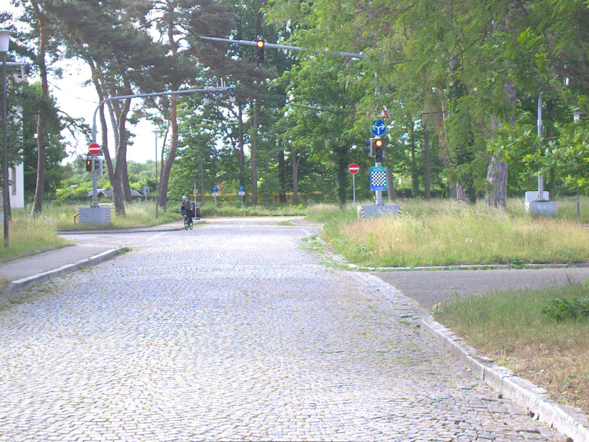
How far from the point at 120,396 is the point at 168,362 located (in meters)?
2.00

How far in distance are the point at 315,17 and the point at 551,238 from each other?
41.1ft

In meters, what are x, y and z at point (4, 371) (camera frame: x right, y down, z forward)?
(-2.61, 1.34, 11.29)

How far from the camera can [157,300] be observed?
18104 millimetres

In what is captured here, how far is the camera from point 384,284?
72.3 ft

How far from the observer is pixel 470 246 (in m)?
27.4

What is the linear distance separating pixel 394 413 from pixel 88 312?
8700 mm

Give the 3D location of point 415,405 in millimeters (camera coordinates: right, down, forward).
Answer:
(862, 1307, 9018)

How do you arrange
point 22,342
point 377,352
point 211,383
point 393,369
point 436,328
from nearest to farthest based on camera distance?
point 211,383 < point 393,369 < point 377,352 < point 22,342 < point 436,328

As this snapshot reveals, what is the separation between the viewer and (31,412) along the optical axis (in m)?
8.90

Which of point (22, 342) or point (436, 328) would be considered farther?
point (436, 328)

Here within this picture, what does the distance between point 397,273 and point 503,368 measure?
14.0 m

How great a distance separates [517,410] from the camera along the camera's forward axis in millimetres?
9209

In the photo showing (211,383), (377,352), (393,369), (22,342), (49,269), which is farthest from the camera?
(49,269)

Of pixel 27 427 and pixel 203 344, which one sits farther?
pixel 203 344

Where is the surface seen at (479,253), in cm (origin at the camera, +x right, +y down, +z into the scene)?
(390, 69, 2673)

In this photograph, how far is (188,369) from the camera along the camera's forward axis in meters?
11.0

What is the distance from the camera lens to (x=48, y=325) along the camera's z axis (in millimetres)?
15262

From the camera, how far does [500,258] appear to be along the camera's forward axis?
26.3 m

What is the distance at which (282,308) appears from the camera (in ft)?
55.9

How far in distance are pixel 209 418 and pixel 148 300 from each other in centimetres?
961

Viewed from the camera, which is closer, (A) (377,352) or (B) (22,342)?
(A) (377,352)

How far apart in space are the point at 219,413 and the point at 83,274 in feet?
57.8
